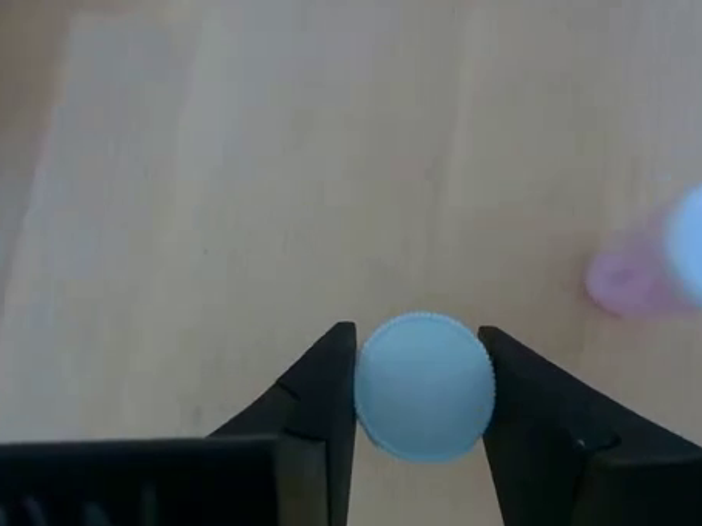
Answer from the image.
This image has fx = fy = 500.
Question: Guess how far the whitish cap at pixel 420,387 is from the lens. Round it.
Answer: 9 centimetres

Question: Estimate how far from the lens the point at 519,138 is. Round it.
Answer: 16 centimetres

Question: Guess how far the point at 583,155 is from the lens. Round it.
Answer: 15 centimetres

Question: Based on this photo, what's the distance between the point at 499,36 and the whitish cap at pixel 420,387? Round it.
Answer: 13 centimetres

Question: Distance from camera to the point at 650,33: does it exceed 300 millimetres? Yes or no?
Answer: No

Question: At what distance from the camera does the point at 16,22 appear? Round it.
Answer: 19 centimetres

